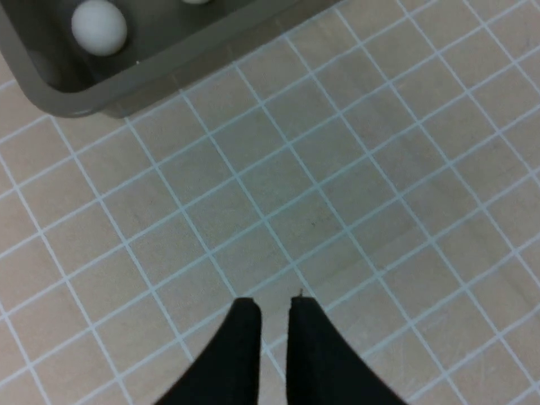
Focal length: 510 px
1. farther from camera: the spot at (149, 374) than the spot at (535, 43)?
No.
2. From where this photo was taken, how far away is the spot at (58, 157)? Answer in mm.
About 386mm from the camera.
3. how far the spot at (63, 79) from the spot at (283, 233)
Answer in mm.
~186mm
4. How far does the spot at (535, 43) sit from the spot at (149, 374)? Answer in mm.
Just about 397mm.
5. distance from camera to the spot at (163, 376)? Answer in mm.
It's 348mm away.
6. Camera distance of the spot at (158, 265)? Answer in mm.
It's roughly 368mm from the lens.
